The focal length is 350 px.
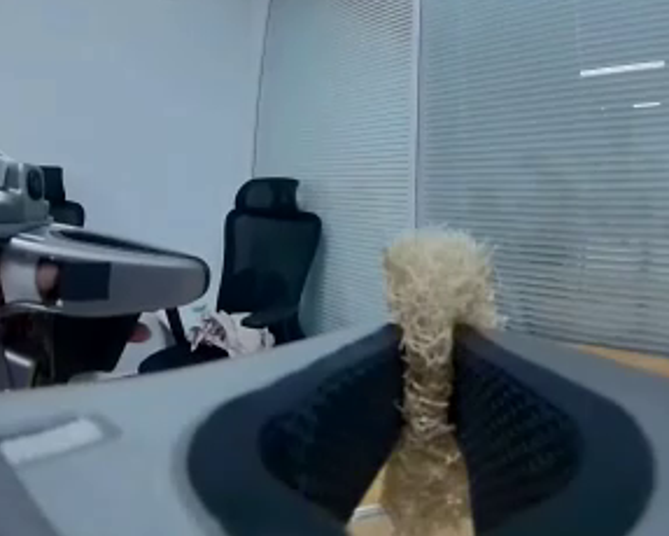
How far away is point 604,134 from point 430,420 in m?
0.901

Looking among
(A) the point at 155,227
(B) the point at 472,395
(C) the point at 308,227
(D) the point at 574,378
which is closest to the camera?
(D) the point at 574,378

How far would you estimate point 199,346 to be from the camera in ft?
5.061

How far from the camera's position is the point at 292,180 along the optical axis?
1520 mm

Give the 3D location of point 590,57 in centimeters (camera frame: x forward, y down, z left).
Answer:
(62.7, -51.2, -64.6)

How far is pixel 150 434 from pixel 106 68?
80.98 inches

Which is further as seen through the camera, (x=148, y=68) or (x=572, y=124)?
(x=148, y=68)

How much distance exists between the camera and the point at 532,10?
708 mm

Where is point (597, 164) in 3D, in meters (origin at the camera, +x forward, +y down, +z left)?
(0.688, -0.223, -0.646)

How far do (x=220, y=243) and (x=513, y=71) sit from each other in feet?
5.762

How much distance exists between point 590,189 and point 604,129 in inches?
6.41

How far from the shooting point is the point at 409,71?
107.7cm

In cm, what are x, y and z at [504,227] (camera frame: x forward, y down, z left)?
(92.8, -9.8, -47.7)

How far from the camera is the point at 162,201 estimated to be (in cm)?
183.3

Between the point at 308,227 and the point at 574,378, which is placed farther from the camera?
the point at 308,227

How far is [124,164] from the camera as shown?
1.685m

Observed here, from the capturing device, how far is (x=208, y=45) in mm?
1748

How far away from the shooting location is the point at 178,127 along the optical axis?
178.3 centimetres

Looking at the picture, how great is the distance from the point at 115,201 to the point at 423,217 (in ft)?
4.917

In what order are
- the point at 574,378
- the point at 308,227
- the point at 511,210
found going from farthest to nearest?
the point at 308,227 > the point at 511,210 > the point at 574,378

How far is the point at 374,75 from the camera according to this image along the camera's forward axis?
3.950 feet

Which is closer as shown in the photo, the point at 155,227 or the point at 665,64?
the point at 665,64

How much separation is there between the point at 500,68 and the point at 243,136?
1.549 m
